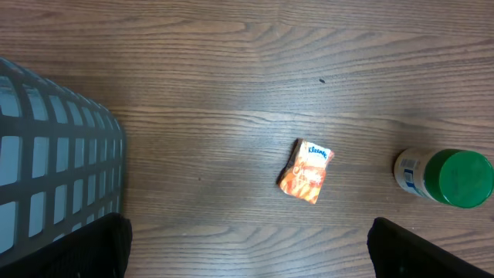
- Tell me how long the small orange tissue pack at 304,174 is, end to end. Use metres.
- 0.07 metres.
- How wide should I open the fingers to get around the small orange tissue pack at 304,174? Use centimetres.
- 5 centimetres.
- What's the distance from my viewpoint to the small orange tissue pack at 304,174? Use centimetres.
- 32 centimetres.
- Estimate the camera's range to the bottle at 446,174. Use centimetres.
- 28 centimetres.
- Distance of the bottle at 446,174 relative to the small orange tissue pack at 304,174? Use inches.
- 6 inches.
